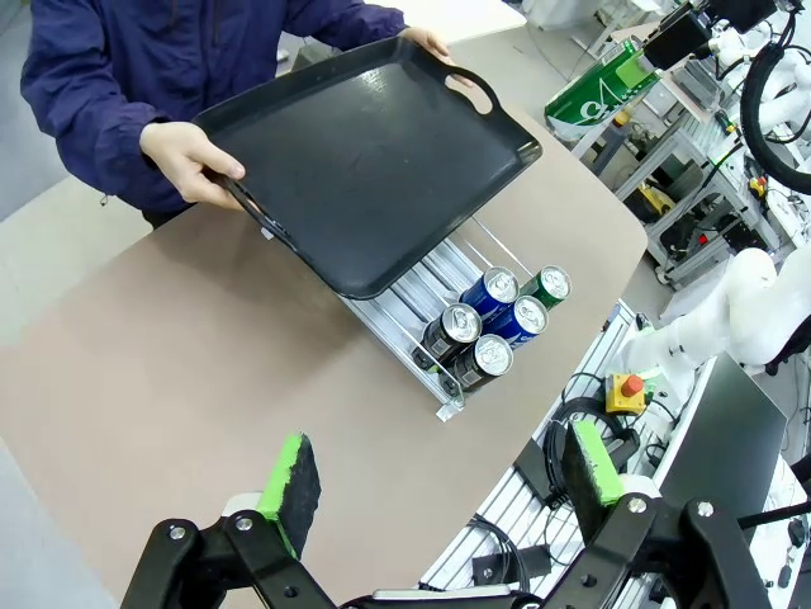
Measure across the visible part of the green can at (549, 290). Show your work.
Actual size ~ 4.6 cm
Opposite edges: (536, 277), (560, 301)
Apparent size = sqrt((560 - 536)**2 + (301 - 277)**2) = 34 px
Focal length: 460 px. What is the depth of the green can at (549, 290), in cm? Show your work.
Depth = focal length * actual size / apparent size = 460 * 4.6 / 34 = 62.2 cm
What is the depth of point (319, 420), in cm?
56.6
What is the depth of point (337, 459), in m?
0.553
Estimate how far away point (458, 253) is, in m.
0.742
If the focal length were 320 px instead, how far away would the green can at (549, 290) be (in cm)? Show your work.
Depth = focal length * actual size / apparent size = 320 * 4.6 / 34 = 43.3 cm
